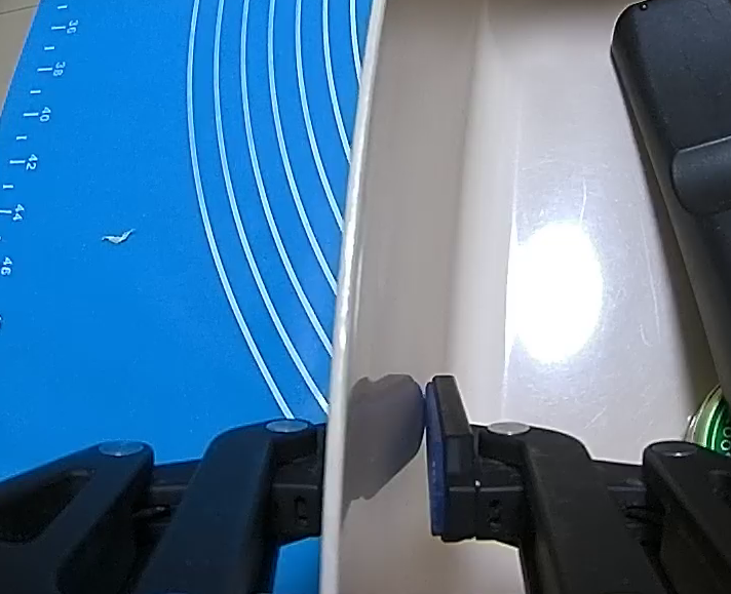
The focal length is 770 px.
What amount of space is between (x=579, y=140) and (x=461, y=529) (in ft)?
0.53

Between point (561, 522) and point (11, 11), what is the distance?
3.367 feet

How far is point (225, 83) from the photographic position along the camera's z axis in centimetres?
25.3

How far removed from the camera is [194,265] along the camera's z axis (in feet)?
0.77

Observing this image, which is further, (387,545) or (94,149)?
(94,149)

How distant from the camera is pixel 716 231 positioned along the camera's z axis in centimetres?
18.2

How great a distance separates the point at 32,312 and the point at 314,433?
0.17m

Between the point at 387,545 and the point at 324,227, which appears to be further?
the point at 324,227

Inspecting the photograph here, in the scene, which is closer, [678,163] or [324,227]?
[678,163]

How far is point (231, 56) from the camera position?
10.09 inches

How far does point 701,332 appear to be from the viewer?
0.664 feet

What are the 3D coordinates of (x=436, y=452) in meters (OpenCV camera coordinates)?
(0.010, 0.023, 0.110)

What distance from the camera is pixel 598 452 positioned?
198mm

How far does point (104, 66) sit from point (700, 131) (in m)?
0.21

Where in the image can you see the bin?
[391,115]

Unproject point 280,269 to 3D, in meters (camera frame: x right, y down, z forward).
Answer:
(-0.025, -0.008, 0.230)

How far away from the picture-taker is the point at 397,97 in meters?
0.12

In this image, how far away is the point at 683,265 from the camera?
0.21 m
